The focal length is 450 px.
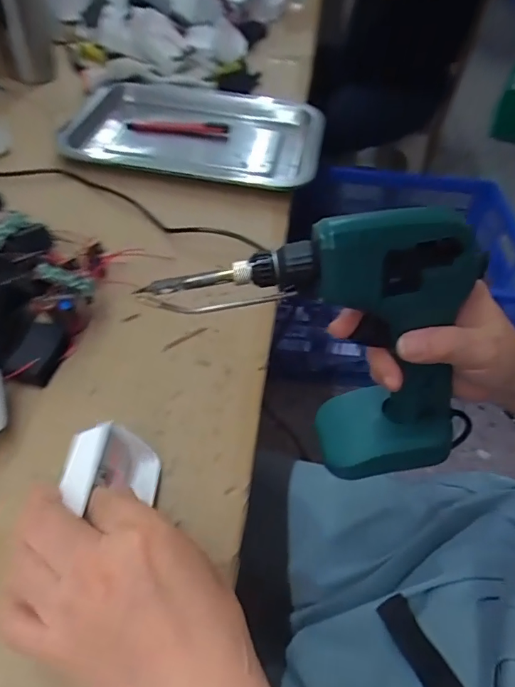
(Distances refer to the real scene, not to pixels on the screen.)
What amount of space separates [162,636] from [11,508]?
15.7 centimetres

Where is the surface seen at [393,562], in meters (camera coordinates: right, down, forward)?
(0.128, 0.206, 0.425)

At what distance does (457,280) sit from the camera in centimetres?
25.0

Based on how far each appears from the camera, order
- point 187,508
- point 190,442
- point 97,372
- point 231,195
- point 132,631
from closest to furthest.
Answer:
point 132,631
point 187,508
point 190,442
point 97,372
point 231,195

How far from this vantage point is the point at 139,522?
20.4 cm

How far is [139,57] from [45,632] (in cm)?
78.9

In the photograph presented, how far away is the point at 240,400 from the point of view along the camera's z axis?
13.61 inches

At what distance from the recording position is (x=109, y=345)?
0.369 m

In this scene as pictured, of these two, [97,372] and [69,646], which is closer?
[69,646]

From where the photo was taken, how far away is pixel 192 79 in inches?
25.35

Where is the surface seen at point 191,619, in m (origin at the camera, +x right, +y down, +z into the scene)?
(-0.027, 0.115, 0.188)

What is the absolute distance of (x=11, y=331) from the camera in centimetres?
34.5

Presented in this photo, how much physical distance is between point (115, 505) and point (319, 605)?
1.047 ft

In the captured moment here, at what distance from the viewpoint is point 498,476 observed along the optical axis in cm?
49.3

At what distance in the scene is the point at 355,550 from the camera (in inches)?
17.67

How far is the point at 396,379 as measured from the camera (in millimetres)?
278

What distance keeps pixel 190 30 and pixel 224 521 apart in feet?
2.701

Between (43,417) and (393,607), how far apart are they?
0.996ft

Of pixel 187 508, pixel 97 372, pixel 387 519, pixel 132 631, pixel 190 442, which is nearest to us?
pixel 132 631

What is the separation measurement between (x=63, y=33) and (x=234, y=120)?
39.8 centimetres

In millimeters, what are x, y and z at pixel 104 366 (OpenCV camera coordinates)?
(-121, 18, 357)

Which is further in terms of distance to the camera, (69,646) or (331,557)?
(331,557)

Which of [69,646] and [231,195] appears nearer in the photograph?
[69,646]
